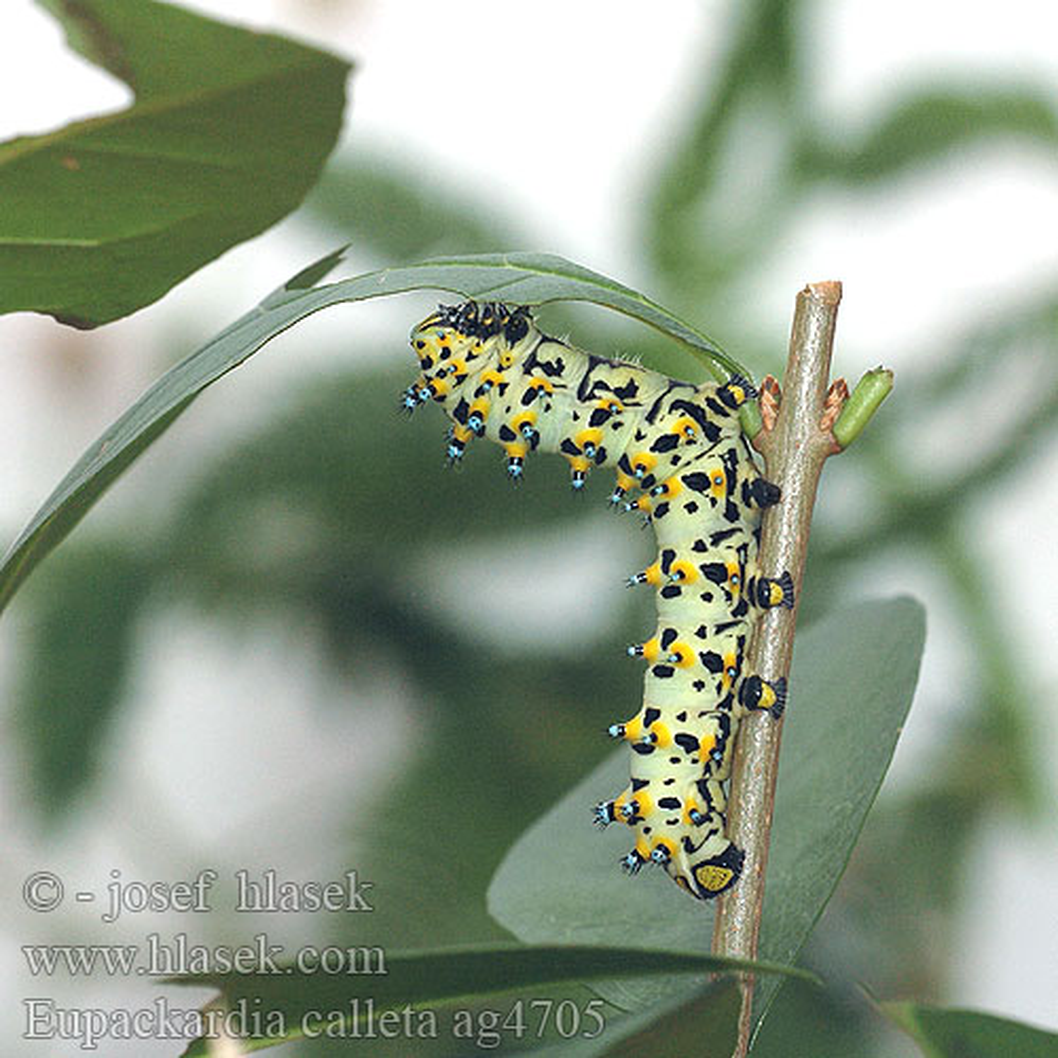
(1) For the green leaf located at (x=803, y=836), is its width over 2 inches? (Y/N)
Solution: N
